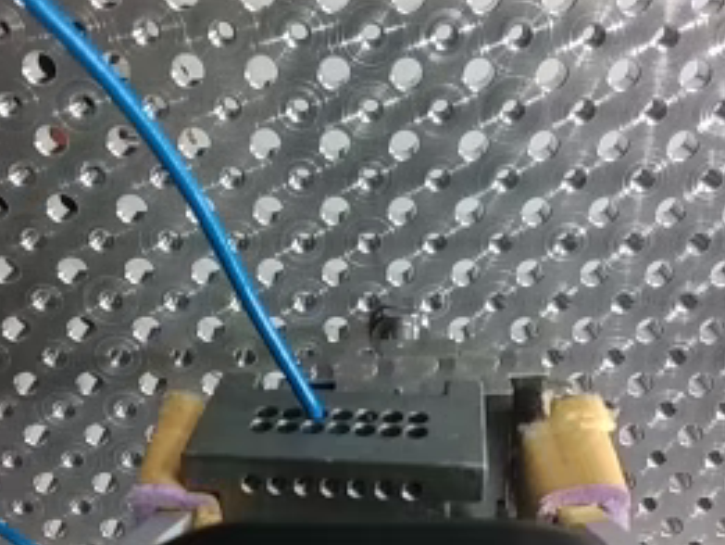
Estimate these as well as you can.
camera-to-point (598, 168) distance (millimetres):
247
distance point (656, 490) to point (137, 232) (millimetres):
200
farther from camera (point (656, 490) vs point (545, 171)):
point (656, 490)
